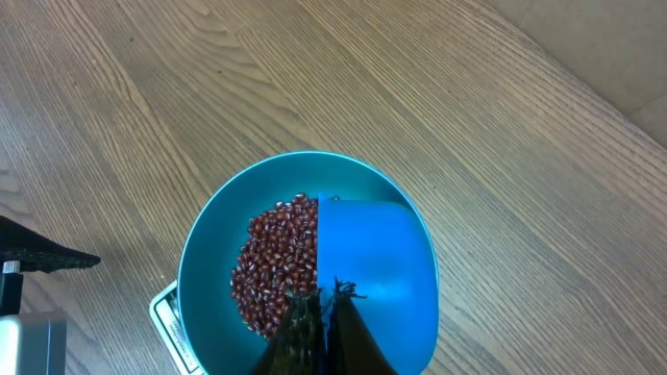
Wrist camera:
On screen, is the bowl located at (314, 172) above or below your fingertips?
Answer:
Above.
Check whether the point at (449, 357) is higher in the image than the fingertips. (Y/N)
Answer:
N.
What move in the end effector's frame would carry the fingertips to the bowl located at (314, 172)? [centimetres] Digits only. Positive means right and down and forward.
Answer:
[-1.4, 2.5, 16.4]
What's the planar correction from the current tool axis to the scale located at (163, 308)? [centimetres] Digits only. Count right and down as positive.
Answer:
[-15.0, 15.2]
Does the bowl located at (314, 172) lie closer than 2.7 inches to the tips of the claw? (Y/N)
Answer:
N.
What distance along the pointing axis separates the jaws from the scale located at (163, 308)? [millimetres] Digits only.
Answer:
153
